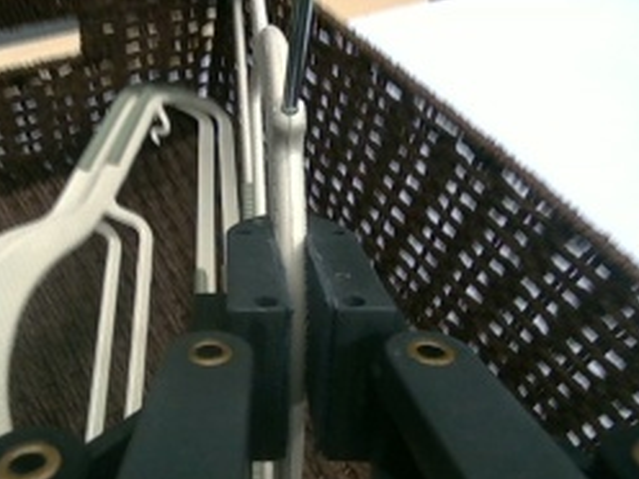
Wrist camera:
Compute the depth of the surface at [289, 158] in camera coordinates. In centimeters, please. -> 11.1 centimetres
What's the range from the camera to the surface at [313, 160] in centimeters? -> 31.1 centimetres
Find the distance between the surface at [6, 101] and the camera. In centimeters, please. -> 27.3 centimetres
